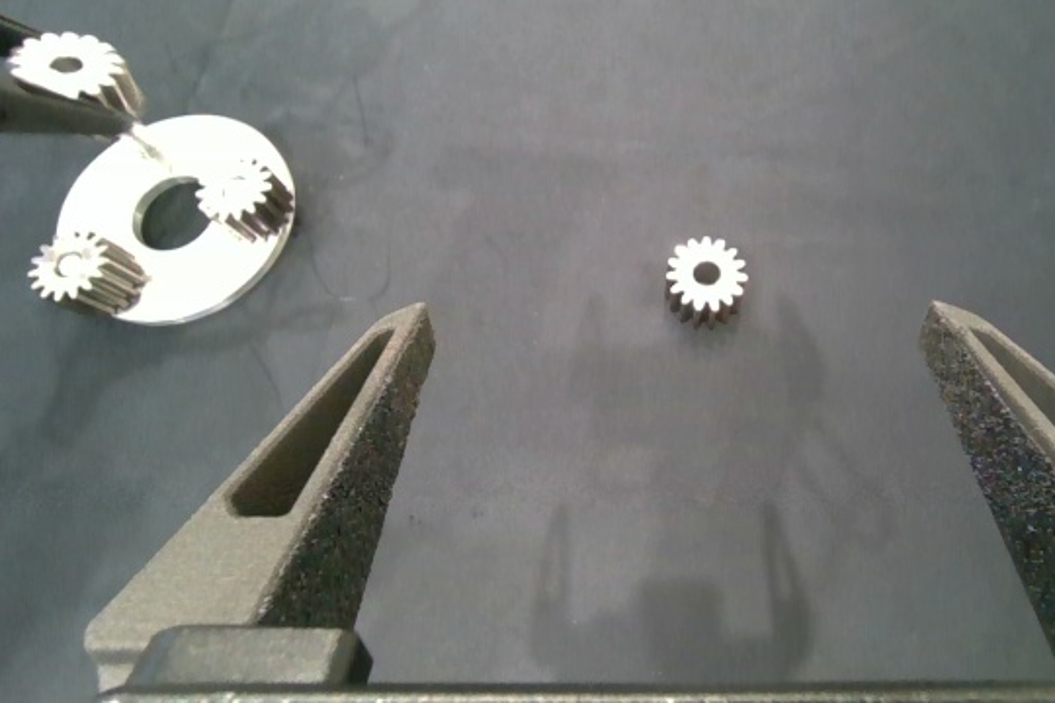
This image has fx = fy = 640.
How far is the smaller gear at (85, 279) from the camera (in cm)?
34.1
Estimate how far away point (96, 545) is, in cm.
32.5
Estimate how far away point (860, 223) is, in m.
0.366
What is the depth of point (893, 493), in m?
0.319
